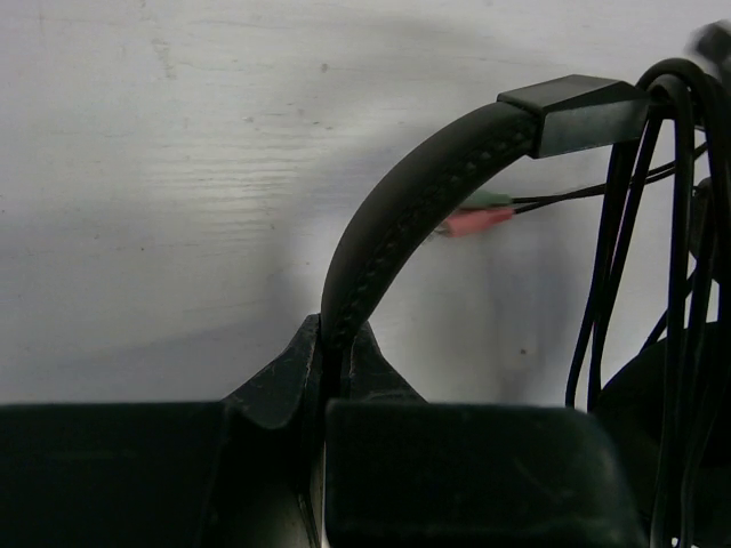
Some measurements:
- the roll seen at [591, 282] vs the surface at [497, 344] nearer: Can't see any roll
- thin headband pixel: [387, 234]
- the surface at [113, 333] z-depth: 147 mm
